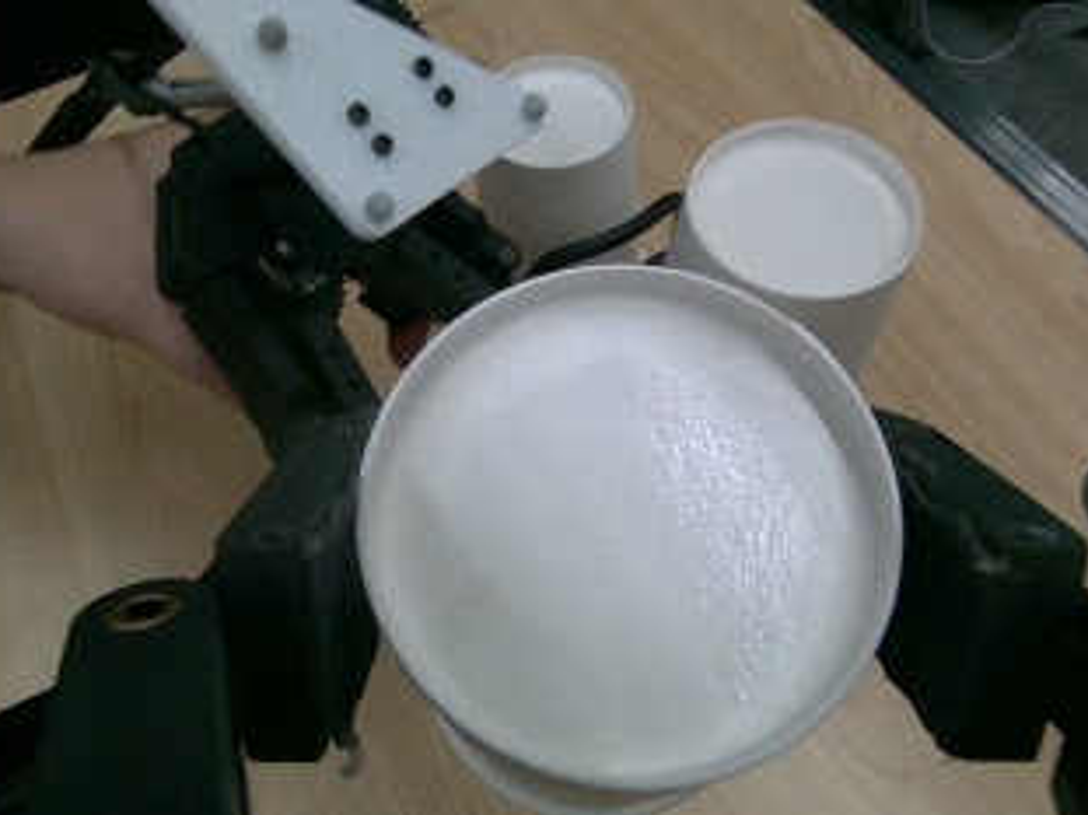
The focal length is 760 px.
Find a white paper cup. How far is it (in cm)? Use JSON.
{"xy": [631, 515], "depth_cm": 7.9}
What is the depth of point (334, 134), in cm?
14.8
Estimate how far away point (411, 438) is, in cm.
8.3
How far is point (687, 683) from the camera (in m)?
0.072
